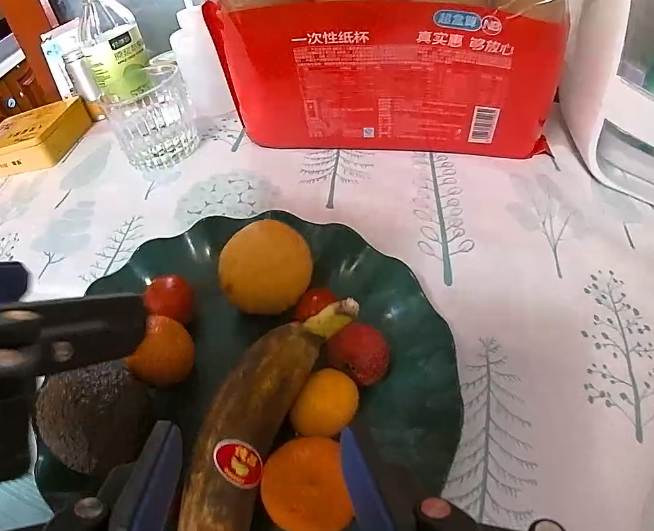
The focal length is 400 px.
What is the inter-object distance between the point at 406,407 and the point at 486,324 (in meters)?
0.082

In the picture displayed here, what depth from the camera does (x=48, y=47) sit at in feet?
1.360

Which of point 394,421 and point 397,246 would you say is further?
point 397,246

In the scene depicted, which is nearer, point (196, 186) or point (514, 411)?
point (514, 411)

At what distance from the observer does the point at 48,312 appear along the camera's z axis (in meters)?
0.073

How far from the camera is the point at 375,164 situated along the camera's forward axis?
339 mm

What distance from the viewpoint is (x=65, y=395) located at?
0.149 metres

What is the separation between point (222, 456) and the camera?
0.151m

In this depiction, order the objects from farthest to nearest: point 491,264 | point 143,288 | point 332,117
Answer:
1. point 332,117
2. point 491,264
3. point 143,288

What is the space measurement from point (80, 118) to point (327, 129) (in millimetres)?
345

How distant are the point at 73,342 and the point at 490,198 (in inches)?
12.18

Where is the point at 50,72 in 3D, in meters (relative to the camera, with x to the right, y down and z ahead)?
(-0.396, -0.318, 0.452)

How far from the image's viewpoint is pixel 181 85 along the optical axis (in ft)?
1.082

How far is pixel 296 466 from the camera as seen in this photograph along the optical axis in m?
0.150

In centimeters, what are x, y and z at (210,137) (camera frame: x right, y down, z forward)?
(-11.5, -13.6, 38.8)

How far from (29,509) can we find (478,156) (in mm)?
446

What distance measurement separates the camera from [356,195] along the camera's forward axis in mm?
312

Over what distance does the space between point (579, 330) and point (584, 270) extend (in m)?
0.056

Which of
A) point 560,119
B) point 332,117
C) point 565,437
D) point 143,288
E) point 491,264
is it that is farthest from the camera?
point 560,119

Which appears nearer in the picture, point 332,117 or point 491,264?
point 491,264

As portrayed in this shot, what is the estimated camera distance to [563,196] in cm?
31.0

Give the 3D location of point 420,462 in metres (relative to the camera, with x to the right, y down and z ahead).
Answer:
(0.046, 0.088, 0.166)

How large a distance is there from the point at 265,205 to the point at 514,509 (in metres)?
0.270
